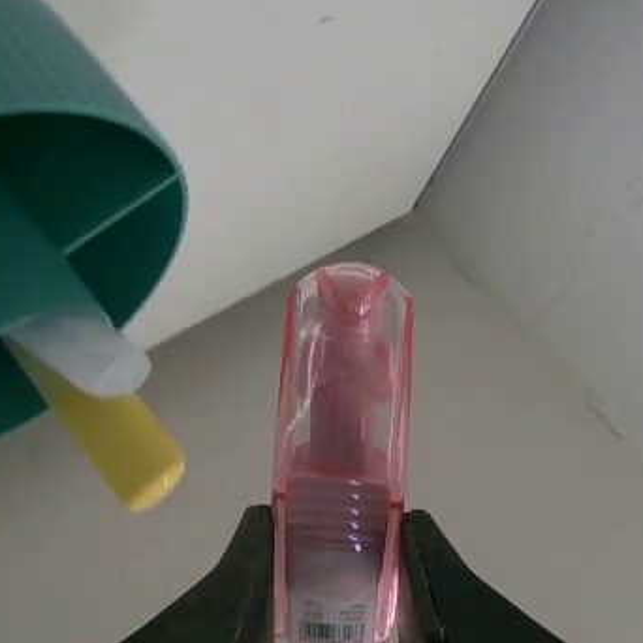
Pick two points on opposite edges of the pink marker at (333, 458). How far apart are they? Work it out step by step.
Physical size ≈ 2.4 cm
Opposite edges: (275, 455), (404, 463)
Size in pixels = √((404 - 275)² + (463 - 455)²) = 129 px
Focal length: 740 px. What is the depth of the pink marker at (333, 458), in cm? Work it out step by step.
Depth = focal length · physical size / size in pixels = 740 · 2.4 / 129 = 13.8 cm
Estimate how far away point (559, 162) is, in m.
0.652
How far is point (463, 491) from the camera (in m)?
0.673
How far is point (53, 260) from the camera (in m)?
0.200
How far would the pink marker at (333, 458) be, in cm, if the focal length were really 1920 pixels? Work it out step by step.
Depth = focal length · physical size / size in pixels = 1920 · 2.4 / 129 = 35.7 cm
